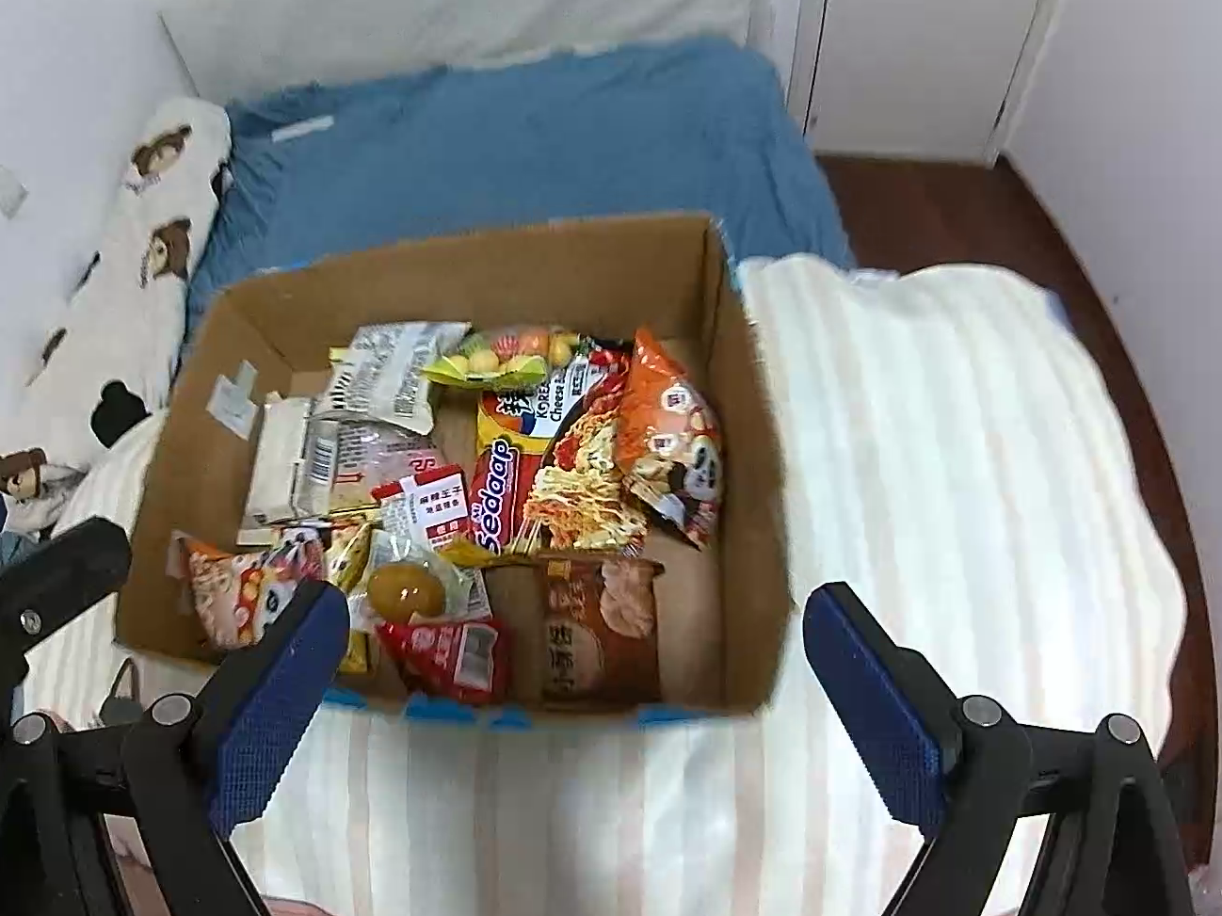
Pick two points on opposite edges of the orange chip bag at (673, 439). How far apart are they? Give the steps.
True span ≈ 5.8 cm
Edge pixels: (615, 437), (720, 441)
Span in the image = √((720 − 615)² + (441 − 437)²) = 105 px
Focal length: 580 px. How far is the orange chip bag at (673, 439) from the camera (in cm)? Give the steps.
Distance = focal length × true span ÷ span in the image = 580 × 5.8 ÷ 105 = 32.0 cm
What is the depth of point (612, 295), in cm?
37.1
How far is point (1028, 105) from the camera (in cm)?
136.4
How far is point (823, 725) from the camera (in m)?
0.285
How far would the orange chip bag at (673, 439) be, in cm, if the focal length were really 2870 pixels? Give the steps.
Distance = focal length × true span ÷ span in the image = 2870 × 5.8 ÷ 105 = 158.5 cm
